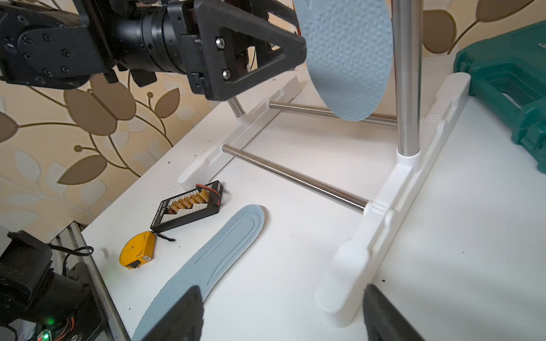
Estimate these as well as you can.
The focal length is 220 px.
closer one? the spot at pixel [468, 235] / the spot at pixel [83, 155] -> the spot at pixel [468, 235]
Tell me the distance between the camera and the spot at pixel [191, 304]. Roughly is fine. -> 0.09 metres
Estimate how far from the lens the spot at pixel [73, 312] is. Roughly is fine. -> 0.37 metres
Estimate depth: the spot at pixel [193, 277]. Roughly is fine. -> 0.34 metres
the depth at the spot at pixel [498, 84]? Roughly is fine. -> 0.31 metres
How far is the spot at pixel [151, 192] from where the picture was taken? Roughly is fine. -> 0.57 metres
